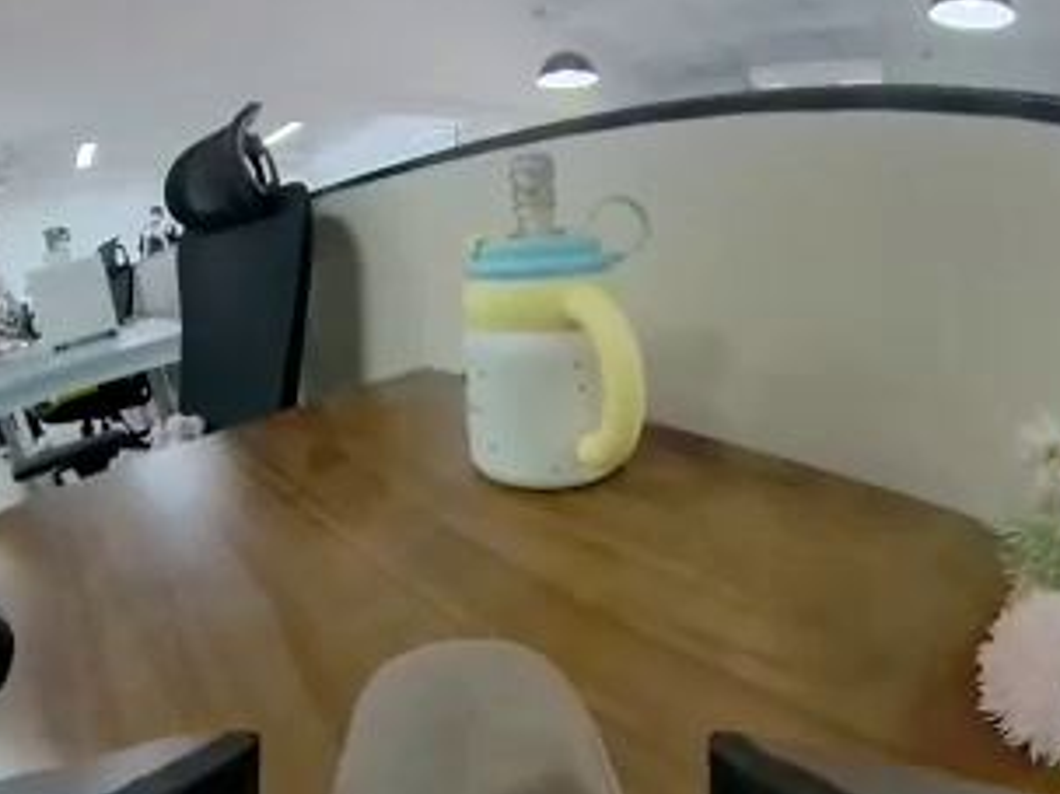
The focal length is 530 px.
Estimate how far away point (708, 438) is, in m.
0.420
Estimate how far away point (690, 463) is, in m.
0.383
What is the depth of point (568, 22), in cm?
423.1
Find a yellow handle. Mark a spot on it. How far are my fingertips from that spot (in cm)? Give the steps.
Where the fingertips would meet: at (459, 721), depth ≈ 10.7 cm
Yellow handle: at (585, 302), depth ≈ 29.0 cm
Forward = object depth - fingertip depth = 29.0 - 10.7 = 18.3 cm
Right of the fingertips ≈ 6.0 cm
Down from the fingertips ≈ -15.0 cm
Distance = √(forward² + right² + down²) = √(18.3² + 6.0² + (-15.0)²) = 24.4 cm
